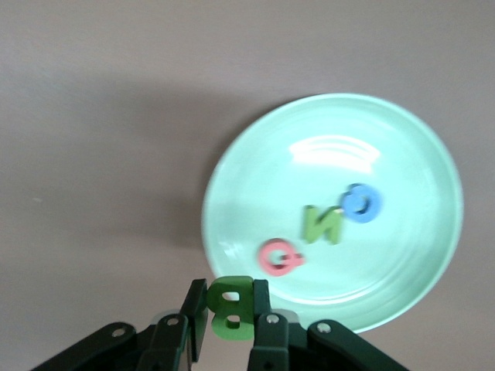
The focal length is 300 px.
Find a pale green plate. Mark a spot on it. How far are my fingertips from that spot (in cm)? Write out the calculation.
Where the fingertips would meet: at (229, 295), depth ≈ 16.4 cm
Pale green plate: at (298, 158), depth ≈ 24.1 cm
Forward = object depth - fingertip depth = 24.1 - 16.4 = 7.7 cm
Right of the fingertips ≈ 5.0 cm
Down from the fingertips ≈ -8.2 cm
Total distance = √(forward² + right² + down²) = √(7.7² + 5.0² + (-8.2)²) = 12.3 cm
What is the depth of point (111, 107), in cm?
23.5
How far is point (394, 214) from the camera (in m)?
0.252
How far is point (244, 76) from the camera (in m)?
0.231
